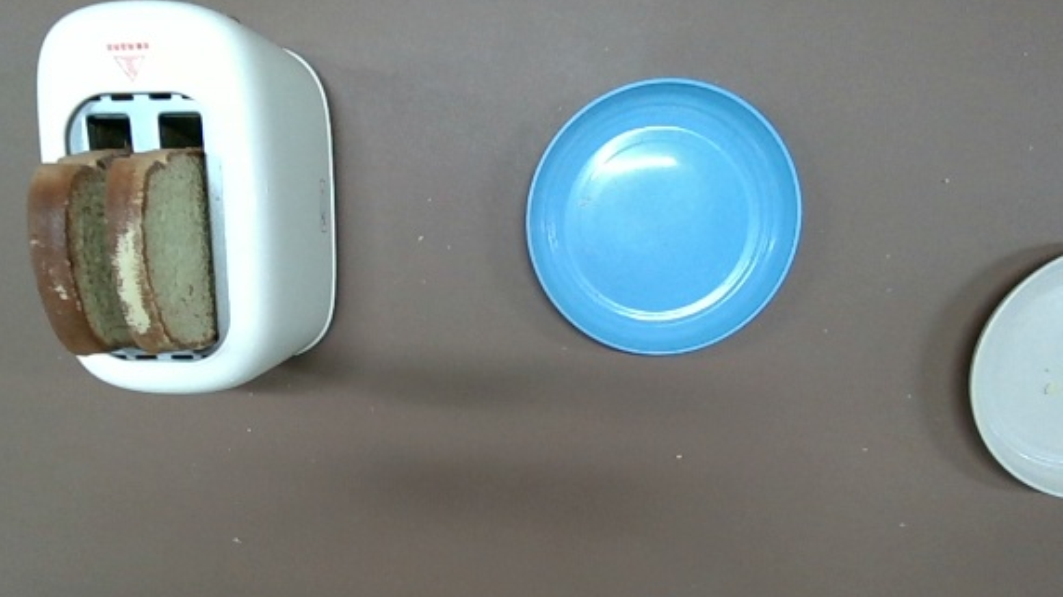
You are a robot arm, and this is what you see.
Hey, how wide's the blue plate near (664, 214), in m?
I'd put it at 0.199 m.
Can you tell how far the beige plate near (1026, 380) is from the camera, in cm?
The camera is 54.5 cm from the beige plate near (1026, 380).
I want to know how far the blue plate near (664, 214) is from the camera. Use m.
It's about 0.539 m away.
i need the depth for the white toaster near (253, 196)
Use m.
0.406 m from the camera.
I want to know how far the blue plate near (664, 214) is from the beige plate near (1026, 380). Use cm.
Around 30.6 cm.
